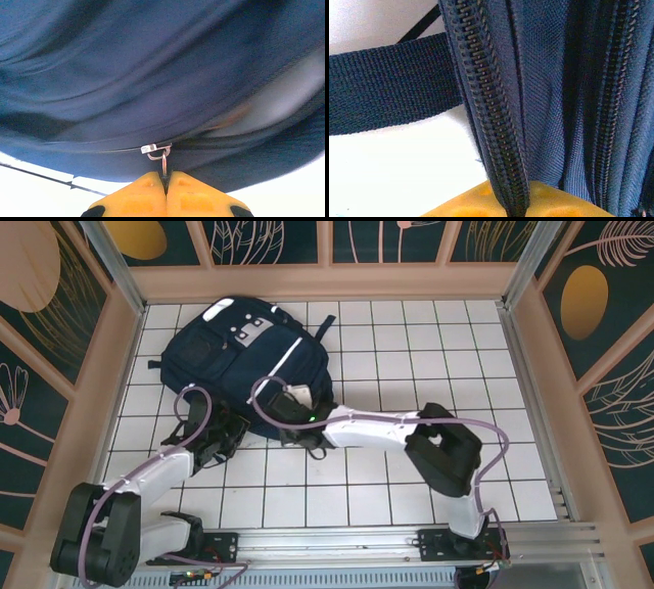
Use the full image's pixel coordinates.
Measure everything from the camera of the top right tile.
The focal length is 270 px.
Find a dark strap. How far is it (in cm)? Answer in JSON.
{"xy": [366, 92], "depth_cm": 8.5}
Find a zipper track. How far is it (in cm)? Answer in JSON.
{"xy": [485, 82], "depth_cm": 6.4}
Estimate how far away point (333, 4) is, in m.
0.077
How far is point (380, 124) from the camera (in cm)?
9.0
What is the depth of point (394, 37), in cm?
9.0
